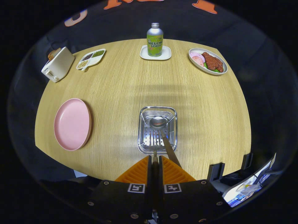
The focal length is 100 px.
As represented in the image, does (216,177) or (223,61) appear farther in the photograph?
(223,61)

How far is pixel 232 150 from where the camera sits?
22.7 cm

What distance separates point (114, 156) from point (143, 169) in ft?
0.66

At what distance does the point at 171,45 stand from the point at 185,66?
0.20 meters

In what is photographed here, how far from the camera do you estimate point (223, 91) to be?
0.30 m

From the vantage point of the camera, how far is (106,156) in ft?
0.85

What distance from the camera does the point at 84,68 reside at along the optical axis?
1.193 feet

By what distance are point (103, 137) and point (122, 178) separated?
0.760 ft

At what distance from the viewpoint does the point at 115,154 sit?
0.26 m

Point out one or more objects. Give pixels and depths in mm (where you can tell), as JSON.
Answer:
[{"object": "fork", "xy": [153, 149]}, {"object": "metal cutlery holder", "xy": [143, 124], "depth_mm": 267}, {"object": "pink plate", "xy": [72, 123], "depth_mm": 291}, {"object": "white toaster", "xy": [57, 65]}, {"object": "spoon", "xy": [159, 122], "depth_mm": 266}, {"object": "soda bottle", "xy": [155, 38]}]

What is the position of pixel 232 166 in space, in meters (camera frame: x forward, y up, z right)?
(0.207, -0.209, 0.281)

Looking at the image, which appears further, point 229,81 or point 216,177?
point 229,81

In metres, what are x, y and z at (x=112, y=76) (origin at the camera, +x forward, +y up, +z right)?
(0.353, 0.157, -0.141)

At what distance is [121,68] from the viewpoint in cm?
36.3

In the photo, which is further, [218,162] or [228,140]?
[228,140]

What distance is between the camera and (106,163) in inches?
9.93

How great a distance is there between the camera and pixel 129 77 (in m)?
0.34

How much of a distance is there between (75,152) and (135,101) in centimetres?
30.4
